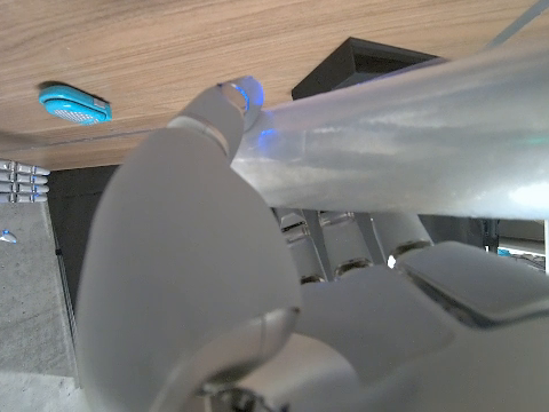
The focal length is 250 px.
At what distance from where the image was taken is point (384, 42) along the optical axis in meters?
0.318

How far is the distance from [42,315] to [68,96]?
3.441 ft

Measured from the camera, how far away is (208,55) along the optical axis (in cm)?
29.8

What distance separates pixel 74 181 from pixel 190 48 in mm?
943

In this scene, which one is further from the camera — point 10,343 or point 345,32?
point 10,343

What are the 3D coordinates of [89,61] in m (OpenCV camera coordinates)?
(-0.216, -0.155, 0.276)

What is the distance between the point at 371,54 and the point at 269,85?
0.445 feet

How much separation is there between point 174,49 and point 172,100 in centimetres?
12.8

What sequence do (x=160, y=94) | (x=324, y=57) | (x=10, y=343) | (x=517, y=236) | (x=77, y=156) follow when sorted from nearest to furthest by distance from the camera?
1. (x=324, y=57)
2. (x=160, y=94)
3. (x=77, y=156)
4. (x=10, y=343)
5. (x=517, y=236)

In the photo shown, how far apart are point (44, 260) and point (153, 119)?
935 mm

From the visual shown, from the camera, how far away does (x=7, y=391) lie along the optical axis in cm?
75.8

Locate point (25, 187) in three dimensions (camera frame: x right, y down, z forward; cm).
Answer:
(-52.3, -3.7, 46.9)

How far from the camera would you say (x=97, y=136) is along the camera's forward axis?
0.523m

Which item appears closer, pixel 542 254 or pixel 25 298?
pixel 25 298

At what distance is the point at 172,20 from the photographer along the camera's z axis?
9.33 inches

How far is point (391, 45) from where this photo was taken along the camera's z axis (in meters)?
0.325

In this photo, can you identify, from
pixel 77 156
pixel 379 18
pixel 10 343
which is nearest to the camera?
pixel 379 18

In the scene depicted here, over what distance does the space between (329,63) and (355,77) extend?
3.8 centimetres

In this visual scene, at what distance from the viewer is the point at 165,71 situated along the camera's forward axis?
0.316 metres

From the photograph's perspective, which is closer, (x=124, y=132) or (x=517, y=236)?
(x=124, y=132)

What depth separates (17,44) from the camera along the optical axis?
23.6cm

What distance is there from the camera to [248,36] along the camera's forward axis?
0.899 feet

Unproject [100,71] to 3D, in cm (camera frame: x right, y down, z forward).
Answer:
(-21.9, -15.5, 29.8)
